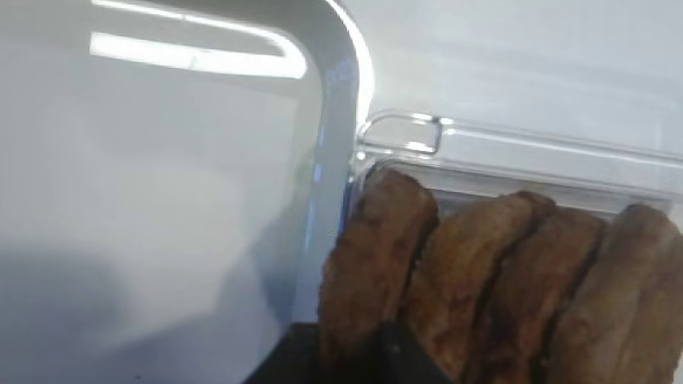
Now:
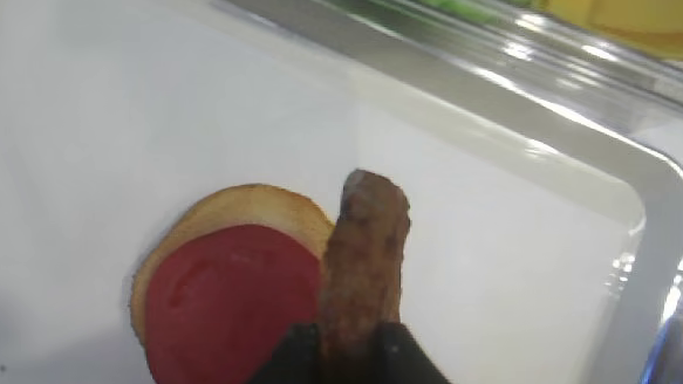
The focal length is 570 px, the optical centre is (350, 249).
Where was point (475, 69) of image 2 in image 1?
out of view
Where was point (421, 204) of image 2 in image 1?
out of view
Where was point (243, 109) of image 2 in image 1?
out of view
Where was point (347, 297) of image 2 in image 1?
moved
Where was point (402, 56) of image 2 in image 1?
out of view
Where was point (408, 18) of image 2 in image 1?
out of view
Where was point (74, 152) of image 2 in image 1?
out of view
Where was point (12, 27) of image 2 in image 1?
out of view
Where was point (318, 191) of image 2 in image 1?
out of view
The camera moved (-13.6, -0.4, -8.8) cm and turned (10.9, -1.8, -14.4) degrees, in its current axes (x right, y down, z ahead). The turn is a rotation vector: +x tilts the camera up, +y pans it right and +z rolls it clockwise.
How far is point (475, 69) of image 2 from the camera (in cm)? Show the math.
Match in image 1: out of view, so can't triangulate
Estimated depth: about 24.7 cm
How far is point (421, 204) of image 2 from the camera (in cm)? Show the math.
Match in image 1: out of view, so can't triangulate
Estimated depth: about 26.6 cm
